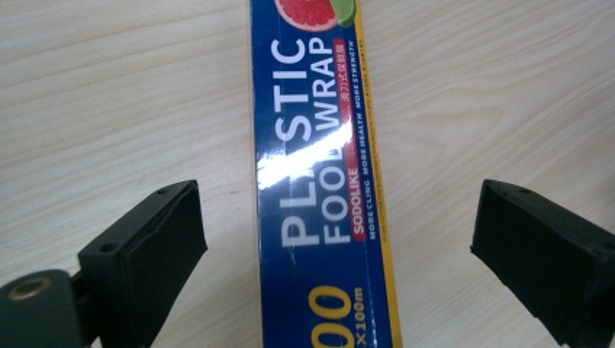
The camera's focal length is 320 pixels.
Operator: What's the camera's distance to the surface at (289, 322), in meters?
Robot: about 0.107 m
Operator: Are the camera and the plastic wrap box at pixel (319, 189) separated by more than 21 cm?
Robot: no
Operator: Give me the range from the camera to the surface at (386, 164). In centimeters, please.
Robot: about 18.8 cm
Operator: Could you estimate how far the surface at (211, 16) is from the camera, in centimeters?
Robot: about 18.3 cm
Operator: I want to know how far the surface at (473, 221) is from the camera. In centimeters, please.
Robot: about 19.2 cm
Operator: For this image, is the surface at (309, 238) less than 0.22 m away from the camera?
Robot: yes
